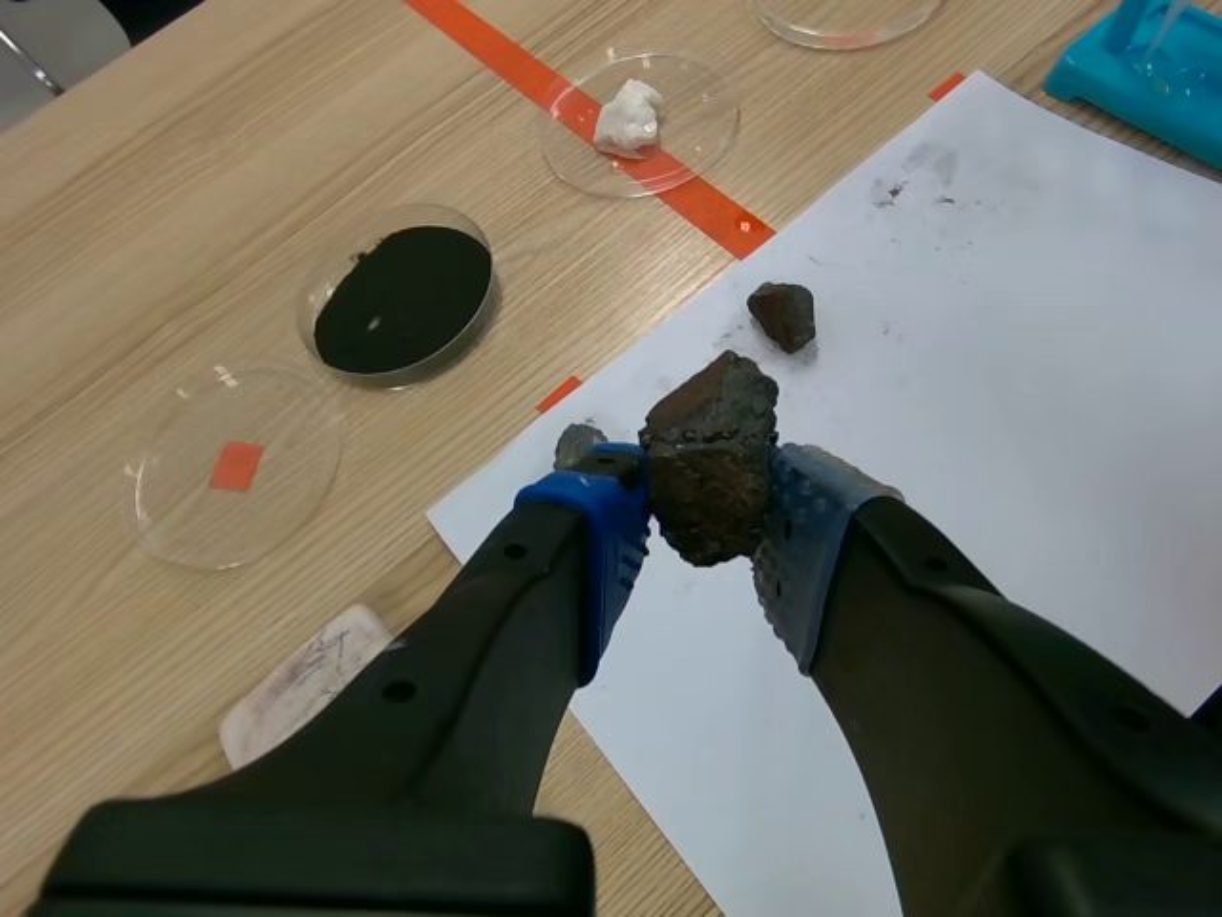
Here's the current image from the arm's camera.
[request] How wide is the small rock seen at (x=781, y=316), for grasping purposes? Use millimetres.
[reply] Best guess: 27mm.
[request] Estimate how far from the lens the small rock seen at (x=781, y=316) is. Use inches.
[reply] It's roughly 10.7in from the lens.
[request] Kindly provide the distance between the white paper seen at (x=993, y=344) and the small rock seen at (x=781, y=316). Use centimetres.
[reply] Approximately 7.7cm.
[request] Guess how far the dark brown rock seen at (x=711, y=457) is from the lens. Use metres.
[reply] It's 0.137m away.
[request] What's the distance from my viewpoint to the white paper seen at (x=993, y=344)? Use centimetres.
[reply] Close to 26.8cm.
